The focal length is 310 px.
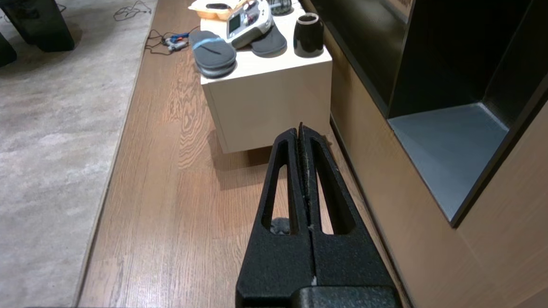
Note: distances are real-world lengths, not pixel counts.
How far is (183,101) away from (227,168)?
1.640 feet

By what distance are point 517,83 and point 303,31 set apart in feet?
1.715

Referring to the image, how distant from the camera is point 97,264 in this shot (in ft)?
3.059

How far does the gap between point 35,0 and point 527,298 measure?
237.5 centimetres

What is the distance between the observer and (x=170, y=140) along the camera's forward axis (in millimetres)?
1278

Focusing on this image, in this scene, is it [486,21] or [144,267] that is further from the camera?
[144,267]

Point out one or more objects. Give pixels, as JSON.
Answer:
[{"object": "cloth", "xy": [280, 225]}]

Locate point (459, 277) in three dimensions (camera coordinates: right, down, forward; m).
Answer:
(0.319, 0.213, 0.525)

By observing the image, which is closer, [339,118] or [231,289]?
[231,289]

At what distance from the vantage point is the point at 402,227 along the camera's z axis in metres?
0.737

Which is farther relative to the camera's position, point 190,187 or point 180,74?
point 180,74

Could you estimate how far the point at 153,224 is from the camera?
101.0 cm

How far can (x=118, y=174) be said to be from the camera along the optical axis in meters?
1.173

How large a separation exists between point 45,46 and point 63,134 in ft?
3.057

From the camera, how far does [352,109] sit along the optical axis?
94.6cm

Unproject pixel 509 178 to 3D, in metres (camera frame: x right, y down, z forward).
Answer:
(0.304, 0.032, 0.391)

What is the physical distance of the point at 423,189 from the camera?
2.000 ft

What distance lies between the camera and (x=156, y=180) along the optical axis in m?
1.135
